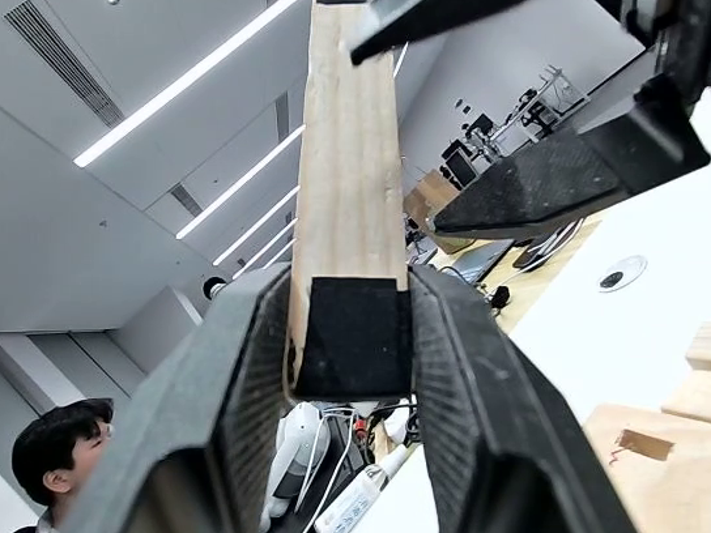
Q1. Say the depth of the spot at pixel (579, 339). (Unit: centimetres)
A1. Roughly 41 centimetres.

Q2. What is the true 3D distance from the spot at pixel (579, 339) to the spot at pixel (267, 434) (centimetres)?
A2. Roughly 42 centimetres.

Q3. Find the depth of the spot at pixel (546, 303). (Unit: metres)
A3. Roughly 0.53 metres.

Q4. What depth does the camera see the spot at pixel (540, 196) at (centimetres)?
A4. Roughly 13 centimetres.

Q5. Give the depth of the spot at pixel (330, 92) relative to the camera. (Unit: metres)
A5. Roughly 0.12 metres.

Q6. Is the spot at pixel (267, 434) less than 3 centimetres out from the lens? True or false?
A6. False.

